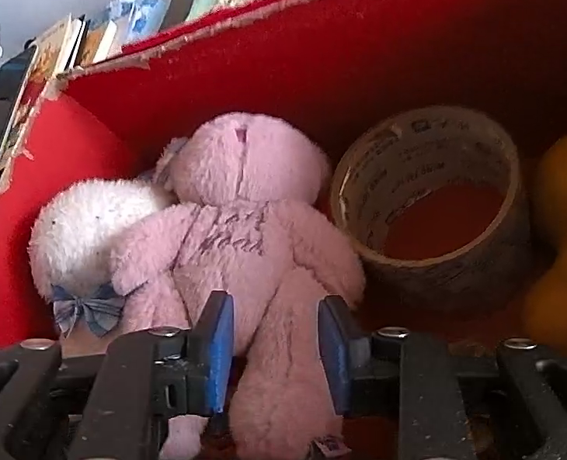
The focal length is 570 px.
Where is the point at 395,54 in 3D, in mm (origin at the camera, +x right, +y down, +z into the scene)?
(49, -75, 237)

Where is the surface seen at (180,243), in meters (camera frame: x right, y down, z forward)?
(-0.040, 0.006, 0.225)

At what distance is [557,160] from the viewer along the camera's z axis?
0.206 meters

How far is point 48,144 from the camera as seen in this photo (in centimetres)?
29.4

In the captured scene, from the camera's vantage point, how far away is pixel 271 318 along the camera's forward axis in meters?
0.207

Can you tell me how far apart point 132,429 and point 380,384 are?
45 mm

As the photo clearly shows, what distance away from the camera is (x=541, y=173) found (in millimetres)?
213

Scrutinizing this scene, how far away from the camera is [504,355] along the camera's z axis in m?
0.087

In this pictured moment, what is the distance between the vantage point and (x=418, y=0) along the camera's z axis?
0.209 meters

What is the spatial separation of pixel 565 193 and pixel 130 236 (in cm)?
16.8

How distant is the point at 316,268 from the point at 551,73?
0.131 meters

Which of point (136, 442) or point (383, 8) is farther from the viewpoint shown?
point (383, 8)

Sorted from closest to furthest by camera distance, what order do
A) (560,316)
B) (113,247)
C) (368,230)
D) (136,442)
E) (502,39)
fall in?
(136,442), (560,316), (502,39), (113,247), (368,230)

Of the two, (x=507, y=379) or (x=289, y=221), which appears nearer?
(x=507, y=379)

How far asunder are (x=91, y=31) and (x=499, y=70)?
21.96 inches

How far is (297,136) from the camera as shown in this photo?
0.239m

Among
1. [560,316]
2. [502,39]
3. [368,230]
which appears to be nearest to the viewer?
[560,316]

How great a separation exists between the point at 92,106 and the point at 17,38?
663 mm

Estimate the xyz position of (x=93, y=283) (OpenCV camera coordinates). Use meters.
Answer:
(-0.083, 0.025, 0.244)

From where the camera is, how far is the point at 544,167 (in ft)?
0.691

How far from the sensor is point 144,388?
79 millimetres

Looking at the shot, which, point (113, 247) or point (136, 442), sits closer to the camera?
point (136, 442)

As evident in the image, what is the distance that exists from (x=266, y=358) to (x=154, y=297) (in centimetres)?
4.9
